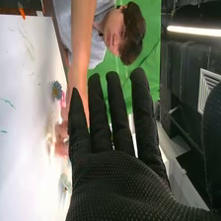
The estimated distance from the point at (177, 52) to the blue-grey flower at (56, 90) is 2.20 m.
Comparing the point at (38, 133) with the blue-grey flower at (56, 90), the nearer to the camera is the point at (38, 133).
Seen from the camera, the point at (172, 153) lies at a depth of 2.62 m.
Measured from the camera, the point at (184, 183) is 2.34 m away.
